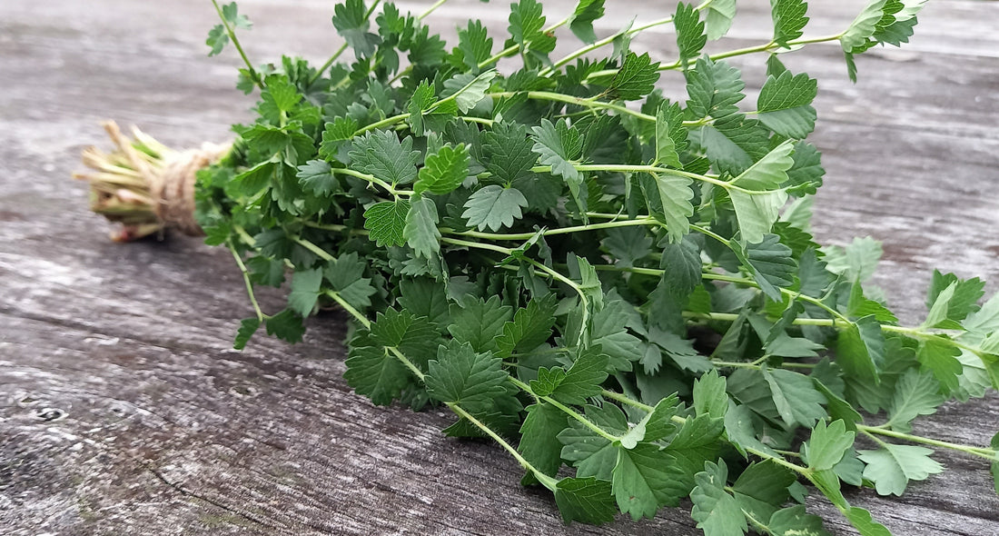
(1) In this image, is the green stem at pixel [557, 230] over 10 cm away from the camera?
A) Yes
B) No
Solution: A)
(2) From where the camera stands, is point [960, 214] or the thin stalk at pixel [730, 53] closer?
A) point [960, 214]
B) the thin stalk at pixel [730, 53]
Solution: B)
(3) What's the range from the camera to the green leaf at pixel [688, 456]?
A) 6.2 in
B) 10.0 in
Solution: B)
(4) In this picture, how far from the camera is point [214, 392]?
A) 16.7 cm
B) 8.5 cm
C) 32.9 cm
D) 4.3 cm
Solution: C)
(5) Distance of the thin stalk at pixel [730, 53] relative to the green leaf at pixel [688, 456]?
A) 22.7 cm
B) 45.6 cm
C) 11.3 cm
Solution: C)
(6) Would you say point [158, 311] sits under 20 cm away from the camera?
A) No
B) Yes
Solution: A)
